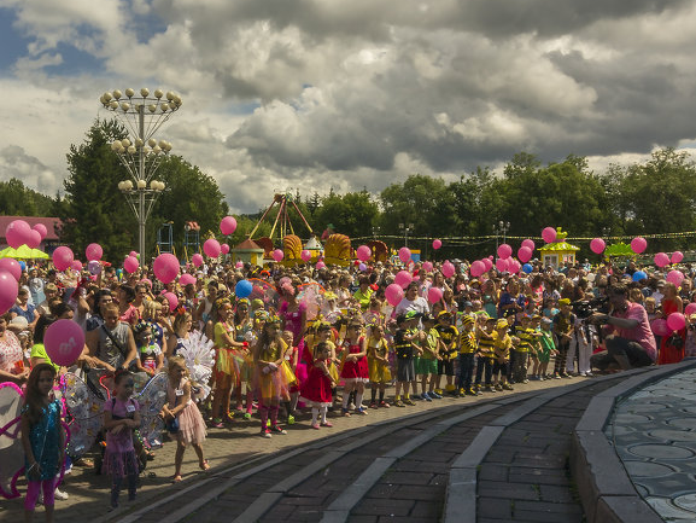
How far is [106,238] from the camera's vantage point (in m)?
44.7

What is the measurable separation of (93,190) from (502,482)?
43.7m

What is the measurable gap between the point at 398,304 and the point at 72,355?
746 centimetres

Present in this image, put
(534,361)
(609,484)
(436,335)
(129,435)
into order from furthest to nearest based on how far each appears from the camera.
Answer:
(534,361), (436,335), (129,435), (609,484)

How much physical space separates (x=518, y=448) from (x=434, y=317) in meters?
7.37

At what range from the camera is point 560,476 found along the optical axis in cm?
523

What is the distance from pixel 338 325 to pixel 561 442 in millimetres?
5822

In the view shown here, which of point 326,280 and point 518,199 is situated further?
point 518,199

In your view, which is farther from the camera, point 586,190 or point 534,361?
point 586,190

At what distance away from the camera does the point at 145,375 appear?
6568mm

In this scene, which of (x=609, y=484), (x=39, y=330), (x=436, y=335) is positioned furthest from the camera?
(x=436, y=335)

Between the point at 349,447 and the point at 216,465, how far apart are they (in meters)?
1.61

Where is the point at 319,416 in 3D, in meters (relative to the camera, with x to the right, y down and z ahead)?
(-0.42, 2.11, 10.29)

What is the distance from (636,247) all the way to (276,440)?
106 ft

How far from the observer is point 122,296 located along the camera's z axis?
9.21m

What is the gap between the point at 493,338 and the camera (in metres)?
13.5

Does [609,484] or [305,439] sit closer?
[609,484]

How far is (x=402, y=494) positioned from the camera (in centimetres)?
532

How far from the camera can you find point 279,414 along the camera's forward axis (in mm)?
10357

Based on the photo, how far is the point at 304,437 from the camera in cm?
938

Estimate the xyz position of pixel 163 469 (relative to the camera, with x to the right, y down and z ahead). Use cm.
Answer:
(-196, 221, 774)

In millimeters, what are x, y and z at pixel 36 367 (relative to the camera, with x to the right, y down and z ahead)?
(-2434, 839, 5574)

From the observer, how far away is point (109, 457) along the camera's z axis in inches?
248
